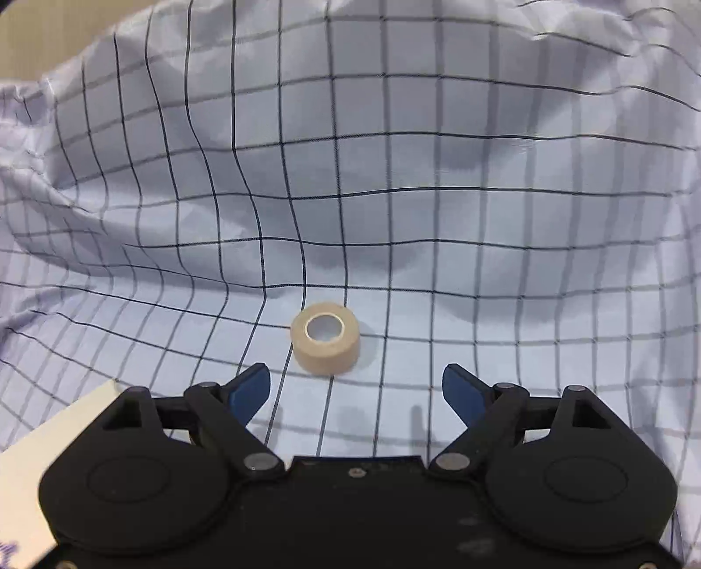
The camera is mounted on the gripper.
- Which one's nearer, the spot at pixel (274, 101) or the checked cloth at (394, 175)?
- The spot at pixel (274, 101) is nearer the lens.
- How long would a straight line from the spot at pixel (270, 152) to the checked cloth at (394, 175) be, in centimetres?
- Straight line: 7.5 centimetres.
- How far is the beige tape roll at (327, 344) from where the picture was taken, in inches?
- About 8.0 inches from the camera.
